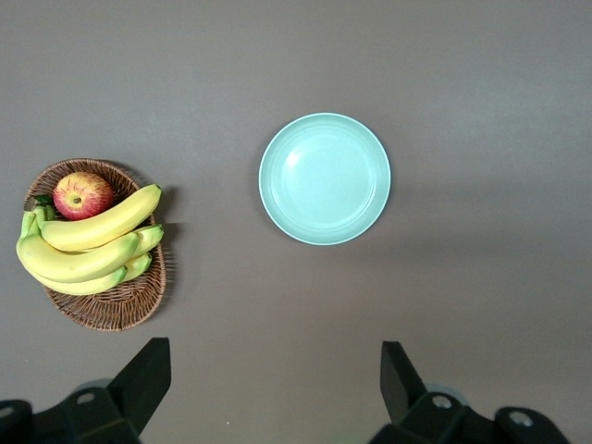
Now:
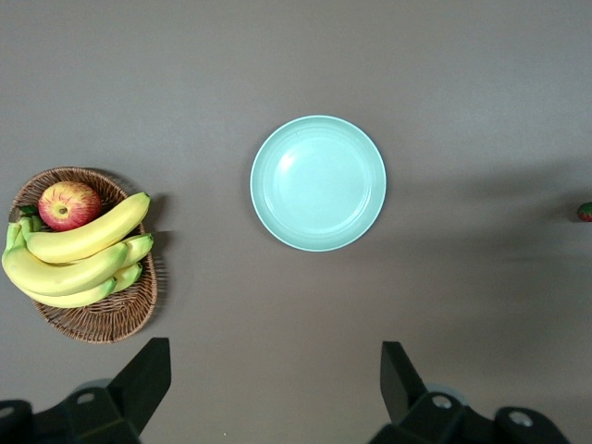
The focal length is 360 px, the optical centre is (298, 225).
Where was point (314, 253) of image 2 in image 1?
[319, 247]
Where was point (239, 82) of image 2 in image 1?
[249, 80]
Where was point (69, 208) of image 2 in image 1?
[83, 198]
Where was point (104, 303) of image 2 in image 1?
[113, 293]
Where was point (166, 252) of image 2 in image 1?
[174, 244]
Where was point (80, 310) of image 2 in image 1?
[89, 298]
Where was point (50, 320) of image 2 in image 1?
[60, 307]
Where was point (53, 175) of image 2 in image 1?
[67, 166]
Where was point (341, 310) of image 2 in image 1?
[344, 303]
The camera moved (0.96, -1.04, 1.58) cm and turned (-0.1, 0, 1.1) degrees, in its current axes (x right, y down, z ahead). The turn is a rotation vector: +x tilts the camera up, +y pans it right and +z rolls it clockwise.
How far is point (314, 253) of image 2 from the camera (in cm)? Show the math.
Match in image 1: (319, 247)
Lens distortion: small
Corrected for the turn = (319, 247) rotated by (0.1, 0, -1.1) degrees = (319, 246)
Disparity in y = 246 - 253 = -7 px, too small to triangulate
Depth by eye ≈ 56.7 cm
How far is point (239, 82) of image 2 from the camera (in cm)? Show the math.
Match in image 1: (249, 80)
Lens distortion: small
Corrected for the turn = (249, 80) rotated by (0.1, 0, -1.1) degrees = (246, 80)
Disparity in x = 246 - 239 = 7 px, too small to triangulate
Depth by eye ≈ 52.2 cm
